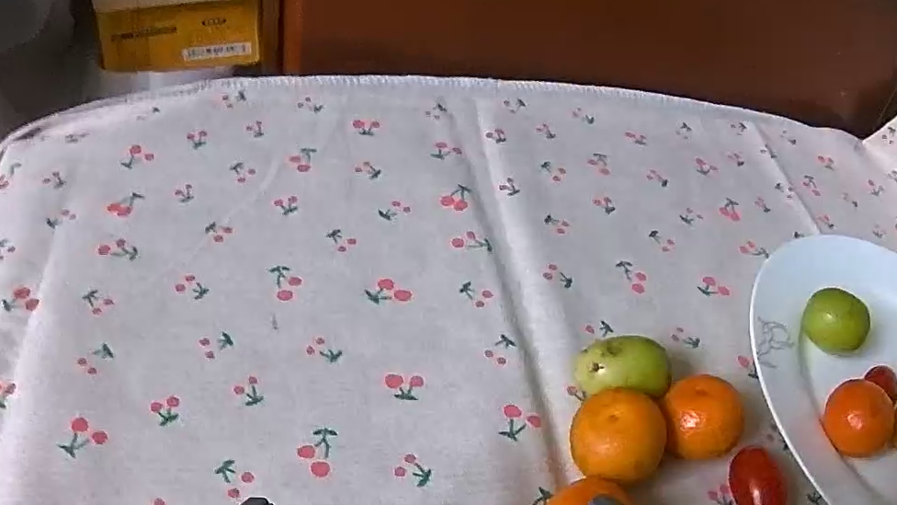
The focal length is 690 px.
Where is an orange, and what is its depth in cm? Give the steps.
Location: (619, 424)
Opposite edges: (571, 423), (663, 445)
Size in pixels = sqrt((663 - 571)**2 + (445 - 423)**2) = 95 px
Actual size ~ 3.3 cm
Distance = focal length * actual size / size in pixels = 690 * 3.3 / 95 = 24.0 cm
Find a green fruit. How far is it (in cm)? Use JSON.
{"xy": [834, 320], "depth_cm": 27.0}
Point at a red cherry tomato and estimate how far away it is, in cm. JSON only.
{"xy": [757, 487], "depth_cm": 22.6}
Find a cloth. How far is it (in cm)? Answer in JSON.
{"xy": [334, 300], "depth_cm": 26.9}
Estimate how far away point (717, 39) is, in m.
0.369
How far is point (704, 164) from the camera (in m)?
0.367
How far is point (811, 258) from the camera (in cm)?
31.3
